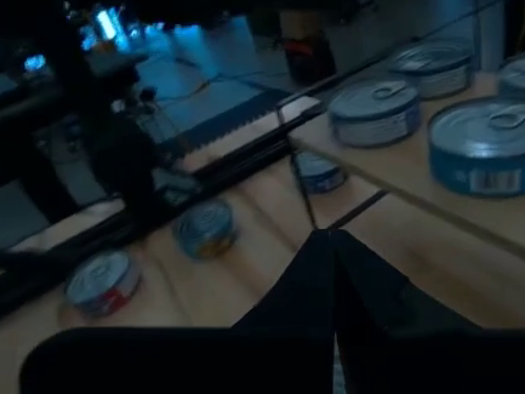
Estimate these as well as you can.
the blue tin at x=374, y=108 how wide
77 mm.
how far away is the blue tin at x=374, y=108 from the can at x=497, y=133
105 mm.
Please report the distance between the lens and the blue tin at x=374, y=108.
338 mm.
